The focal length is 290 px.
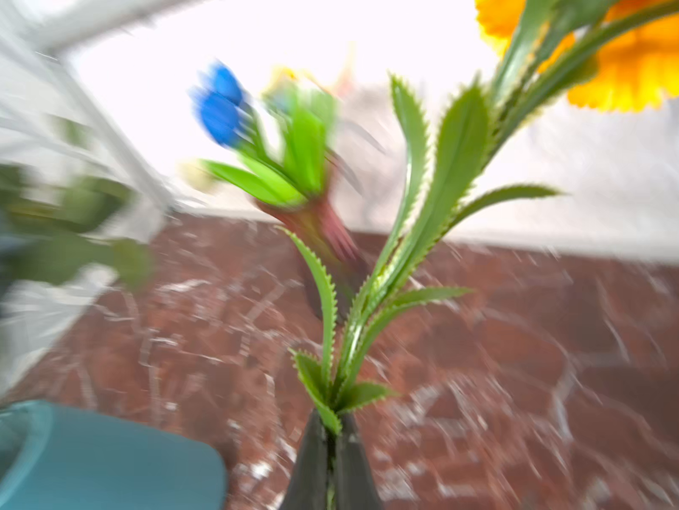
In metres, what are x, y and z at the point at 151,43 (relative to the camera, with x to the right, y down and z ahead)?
(-0.314, -0.328, 0.464)

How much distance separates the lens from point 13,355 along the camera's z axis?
56.6 cm

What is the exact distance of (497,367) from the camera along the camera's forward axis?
1.112 ft

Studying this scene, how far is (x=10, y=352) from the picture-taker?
1.841 feet

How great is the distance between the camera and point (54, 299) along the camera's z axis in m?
0.613

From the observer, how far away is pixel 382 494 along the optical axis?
29.1cm

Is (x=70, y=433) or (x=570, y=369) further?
(x=570, y=369)

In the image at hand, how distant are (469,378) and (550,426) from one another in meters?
0.079

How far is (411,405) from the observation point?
336 millimetres

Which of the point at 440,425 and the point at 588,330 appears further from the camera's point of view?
the point at 588,330

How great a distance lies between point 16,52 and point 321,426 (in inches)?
33.74

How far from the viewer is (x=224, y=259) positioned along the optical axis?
0.586 m

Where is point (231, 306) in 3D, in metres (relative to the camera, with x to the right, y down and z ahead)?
(-0.193, 0.085, 0.502)

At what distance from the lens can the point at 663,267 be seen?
0.366 metres

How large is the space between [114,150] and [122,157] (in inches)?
0.81

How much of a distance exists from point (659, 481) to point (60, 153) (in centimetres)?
101.9

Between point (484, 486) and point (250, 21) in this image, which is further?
point (250, 21)

